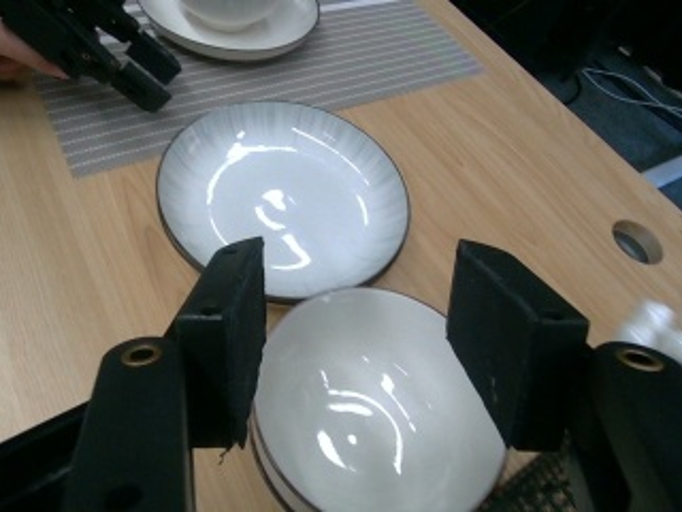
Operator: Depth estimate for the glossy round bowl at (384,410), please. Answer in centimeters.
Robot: 23.7 cm
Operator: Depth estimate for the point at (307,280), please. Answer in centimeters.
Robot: 31.4 cm
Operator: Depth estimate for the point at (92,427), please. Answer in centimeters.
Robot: 5.3 cm
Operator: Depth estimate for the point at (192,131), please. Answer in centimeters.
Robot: 33.6 cm
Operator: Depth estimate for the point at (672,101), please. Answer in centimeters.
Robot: 187.7 cm
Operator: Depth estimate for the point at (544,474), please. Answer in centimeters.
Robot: 27.2 cm
